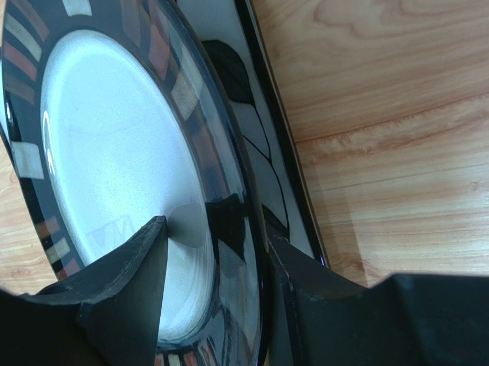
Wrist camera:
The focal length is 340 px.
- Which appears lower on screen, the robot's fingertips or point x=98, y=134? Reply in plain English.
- In the image, the robot's fingertips appear lower than point x=98, y=134.
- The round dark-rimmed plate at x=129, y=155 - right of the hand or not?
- no
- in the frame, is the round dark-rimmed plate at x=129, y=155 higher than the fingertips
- Yes.
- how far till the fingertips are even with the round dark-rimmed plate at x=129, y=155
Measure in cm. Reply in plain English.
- Looking down the gripper's axis, the fingertips are behind the round dark-rimmed plate at x=129, y=155 by 4 cm.
